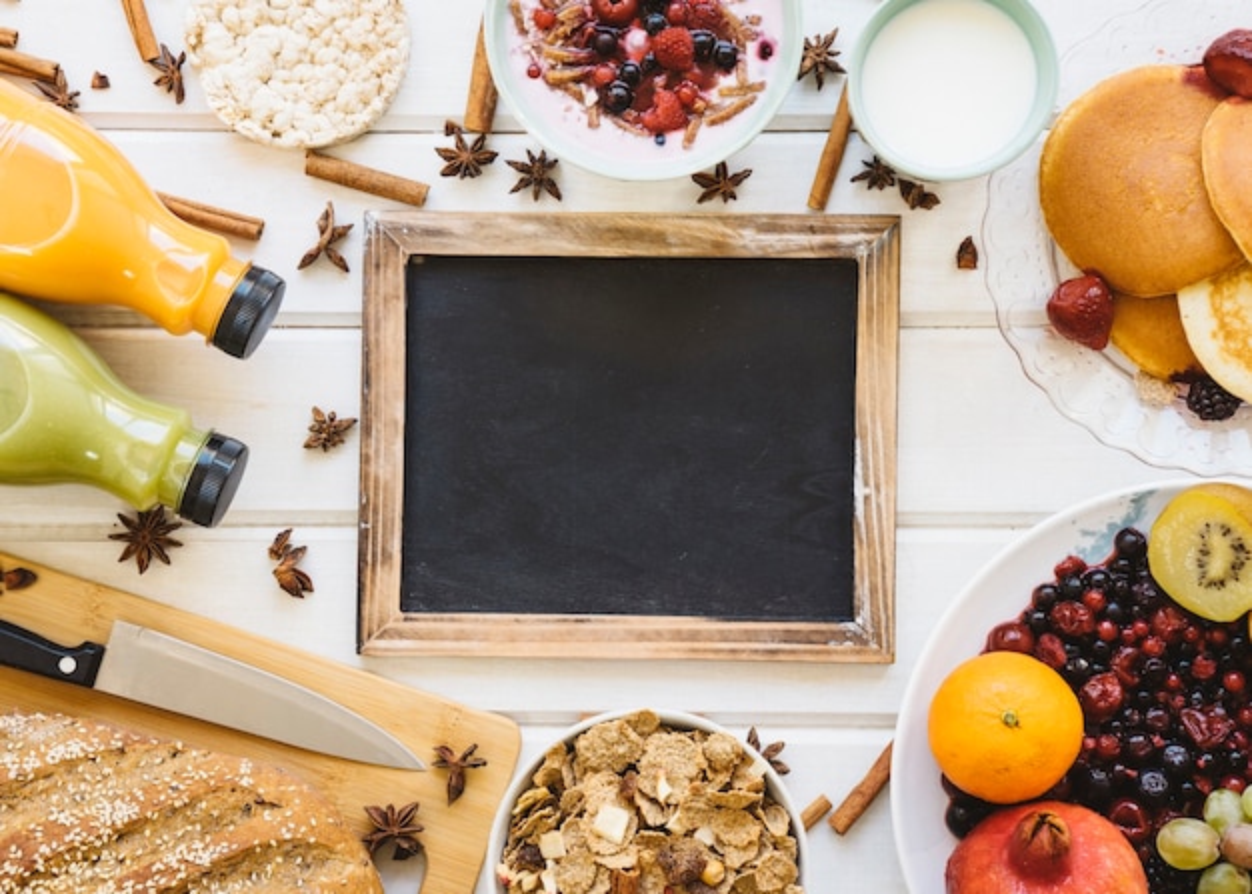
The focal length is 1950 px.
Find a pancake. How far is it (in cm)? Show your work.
Position in the image: (1137, 183)
Endpoints: (1127, 71), (1145, 295)
Span in the image = √((1145 - 1127)² + (295 - 71)²) = 225 px
True span ≈ 9.7 cm
Depth = focal length × true span / span in the image = 1950 × 9.7 / 225 = 84.1 cm
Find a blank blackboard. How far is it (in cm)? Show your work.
Position in the image: (629, 437)
Endpoints: (365, 437), (893, 437)
Span in the image = 893 - 365 = 528 px
True span ≈ 23.7 cm
Depth = focal length × true span / span in the image = 1950 × 23.7 / 528 = 87.5 cm
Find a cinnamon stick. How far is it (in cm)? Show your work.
Position in the image: (831, 155)
Endpoints: (815, 211), (847, 89)
Span in the image = √((847 - 815)² + (211 - 89)²) = 126 px
True span ≈ 5.6 cm
Depth = focal length × true span / span in the image = 1950 × 5.6 / 126 = 86.7 cm
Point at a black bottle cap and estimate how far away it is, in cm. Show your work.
Position in the image: (213, 481)
Endpoints: (195, 521), (233, 439)
Span in the image = √((233 - 195)² + (521 - 439)²) = 90 px
True span ≈ 3.8 cm
Depth = focal length × true span / span in the image = 1950 × 3.8 / 90 = 82.3 cm
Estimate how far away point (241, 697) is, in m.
0.857
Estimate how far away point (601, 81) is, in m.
0.825
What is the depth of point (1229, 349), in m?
0.835
